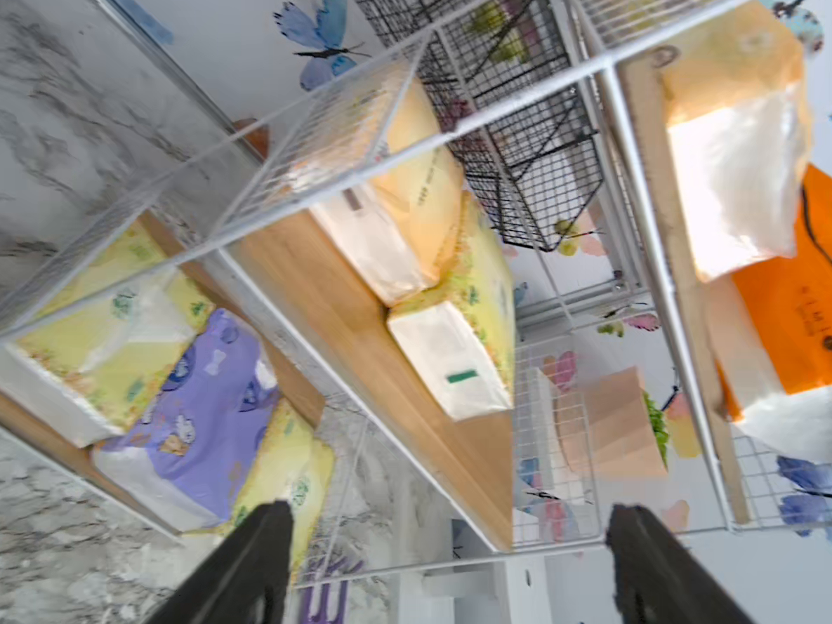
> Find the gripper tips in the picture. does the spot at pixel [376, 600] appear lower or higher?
Lower.
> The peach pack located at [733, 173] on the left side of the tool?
No.
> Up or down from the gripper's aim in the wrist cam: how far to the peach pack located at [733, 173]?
4 cm up.
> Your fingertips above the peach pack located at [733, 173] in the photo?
No.
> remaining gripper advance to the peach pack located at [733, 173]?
About 10 cm.
